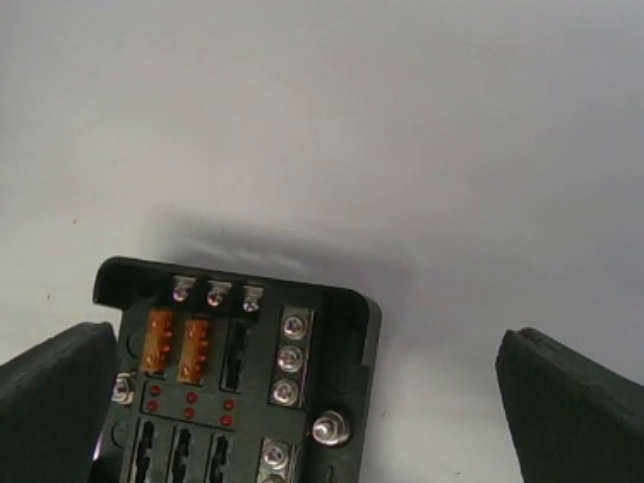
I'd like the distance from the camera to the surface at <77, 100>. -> Somewhere near 260 millimeters.
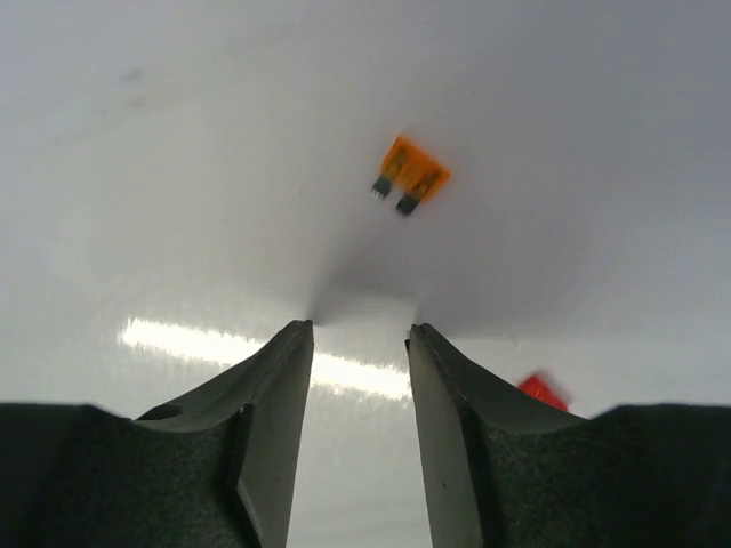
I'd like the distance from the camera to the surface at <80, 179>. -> Somewhere near 144 millimeters.
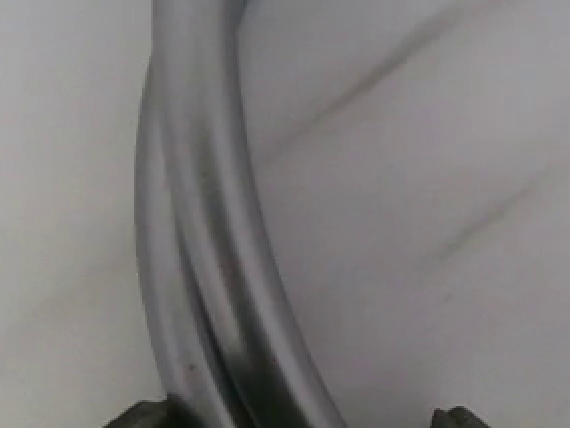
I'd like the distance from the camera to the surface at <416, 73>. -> Somewhere near 155 millimeters.
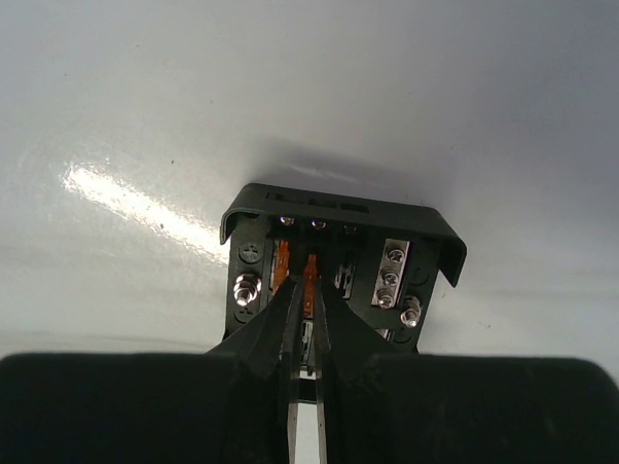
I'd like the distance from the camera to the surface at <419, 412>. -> Somewhere near 30 millimeters.
